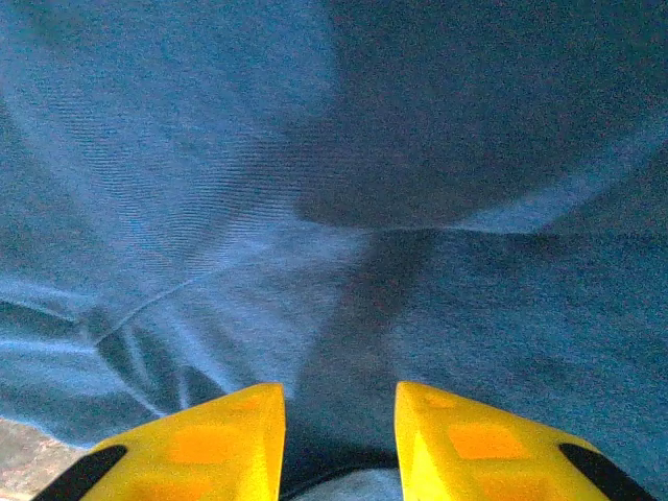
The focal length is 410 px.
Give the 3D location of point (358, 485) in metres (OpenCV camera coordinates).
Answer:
(0.007, 0.081, 0.137)

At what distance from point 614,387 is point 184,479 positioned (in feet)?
0.303

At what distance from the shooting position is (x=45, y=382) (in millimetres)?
182

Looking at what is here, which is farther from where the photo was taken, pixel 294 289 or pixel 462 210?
pixel 294 289

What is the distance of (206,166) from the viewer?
103 mm

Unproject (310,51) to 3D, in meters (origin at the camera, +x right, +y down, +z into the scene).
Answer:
(-0.006, -0.039, 0.082)

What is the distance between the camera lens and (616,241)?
0.264ft

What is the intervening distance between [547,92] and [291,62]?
5.0cm

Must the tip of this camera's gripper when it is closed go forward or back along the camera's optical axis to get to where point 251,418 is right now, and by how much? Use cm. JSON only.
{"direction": "back", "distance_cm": 2.0}

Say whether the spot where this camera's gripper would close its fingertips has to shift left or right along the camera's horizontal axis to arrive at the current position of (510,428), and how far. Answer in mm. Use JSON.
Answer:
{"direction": "right", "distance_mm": 29}

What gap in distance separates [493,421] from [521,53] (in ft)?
0.213

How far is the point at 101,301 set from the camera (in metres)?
0.140

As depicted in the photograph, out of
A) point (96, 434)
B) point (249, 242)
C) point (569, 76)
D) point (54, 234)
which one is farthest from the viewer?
point (96, 434)

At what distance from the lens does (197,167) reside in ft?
0.340

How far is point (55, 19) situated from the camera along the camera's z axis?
9.5 cm

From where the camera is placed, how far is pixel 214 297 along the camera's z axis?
0.406 feet

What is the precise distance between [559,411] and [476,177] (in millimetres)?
64

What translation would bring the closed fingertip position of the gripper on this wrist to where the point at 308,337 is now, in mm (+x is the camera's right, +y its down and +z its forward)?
(-9, -9, 26)

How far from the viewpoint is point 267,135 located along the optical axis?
9.4 cm

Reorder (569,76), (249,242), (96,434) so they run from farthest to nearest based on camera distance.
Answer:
(96,434) > (249,242) > (569,76)

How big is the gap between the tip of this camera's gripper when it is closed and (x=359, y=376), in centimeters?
2.7

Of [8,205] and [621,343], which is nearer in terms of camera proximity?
[621,343]

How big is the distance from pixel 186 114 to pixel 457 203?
0.219ft

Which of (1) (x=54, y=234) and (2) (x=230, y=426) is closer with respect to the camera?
(2) (x=230, y=426)

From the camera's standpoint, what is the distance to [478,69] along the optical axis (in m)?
0.074

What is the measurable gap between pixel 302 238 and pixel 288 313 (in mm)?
26

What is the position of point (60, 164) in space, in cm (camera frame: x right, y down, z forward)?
(-8.1, -2.4, 11.8)
